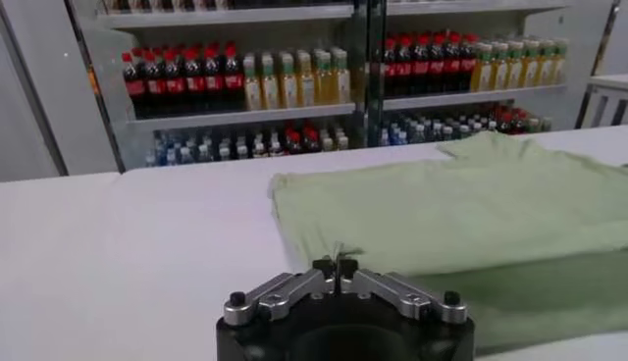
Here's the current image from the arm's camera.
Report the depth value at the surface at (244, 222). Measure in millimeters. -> 436 millimeters
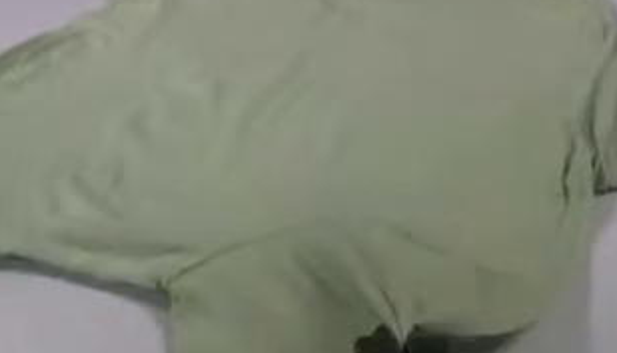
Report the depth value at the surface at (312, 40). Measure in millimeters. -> 583 millimeters
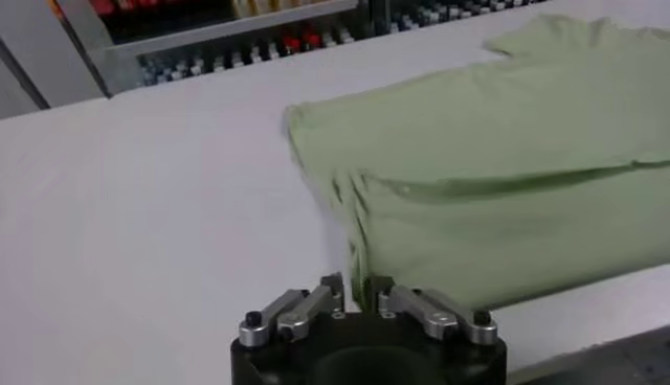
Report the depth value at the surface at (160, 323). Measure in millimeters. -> 261 millimeters
